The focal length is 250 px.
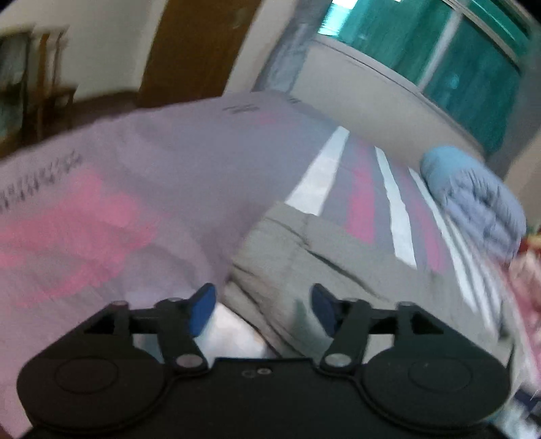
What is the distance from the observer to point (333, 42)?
3.700ft

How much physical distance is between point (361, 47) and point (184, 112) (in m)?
1.343

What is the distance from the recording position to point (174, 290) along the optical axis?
0.176 m

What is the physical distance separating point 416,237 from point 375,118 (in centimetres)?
115.2

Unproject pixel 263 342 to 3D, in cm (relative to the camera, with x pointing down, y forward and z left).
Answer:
(8.0, 16.9, 0.1)

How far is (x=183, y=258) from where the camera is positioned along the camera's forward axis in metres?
0.199

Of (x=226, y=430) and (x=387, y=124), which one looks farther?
(x=387, y=124)

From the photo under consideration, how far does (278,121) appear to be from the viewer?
62.1cm

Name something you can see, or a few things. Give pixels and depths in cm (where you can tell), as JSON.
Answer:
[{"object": "brown door", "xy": [193, 47], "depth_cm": 118.2}, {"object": "wooden chair", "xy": [44, 84]}, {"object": "window", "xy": [456, 51]}, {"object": "folded blue-grey blanket", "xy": [473, 196], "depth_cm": 69.7}, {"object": "pale pink quilt", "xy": [101, 203], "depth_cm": 20.1}]

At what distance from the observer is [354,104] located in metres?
1.292

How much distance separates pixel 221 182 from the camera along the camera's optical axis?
303 millimetres

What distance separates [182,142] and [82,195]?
177mm

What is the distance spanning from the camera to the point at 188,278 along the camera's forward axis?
18.8 centimetres

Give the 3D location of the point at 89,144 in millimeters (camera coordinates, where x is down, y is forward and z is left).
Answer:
(-106, 244, 216)

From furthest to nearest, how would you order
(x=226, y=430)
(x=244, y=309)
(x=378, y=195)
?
(x=378, y=195)
(x=244, y=309)
(x=226, y=430)

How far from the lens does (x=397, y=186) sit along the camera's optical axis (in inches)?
26.02

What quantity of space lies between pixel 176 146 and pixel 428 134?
155.3 centimetres

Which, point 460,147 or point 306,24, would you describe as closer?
point 306,24
